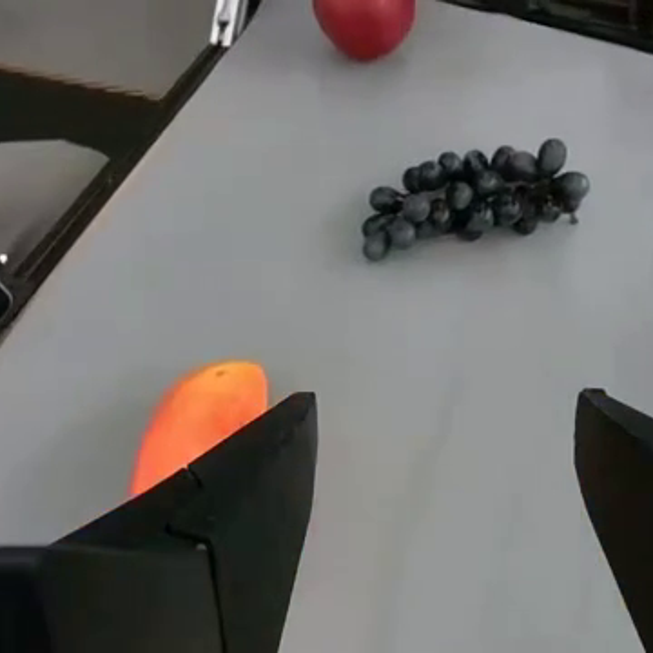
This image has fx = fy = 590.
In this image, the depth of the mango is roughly 25 cm.
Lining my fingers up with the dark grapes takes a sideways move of 3 cm to the right.
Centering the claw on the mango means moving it 10 cm to the left and 7 cm down.
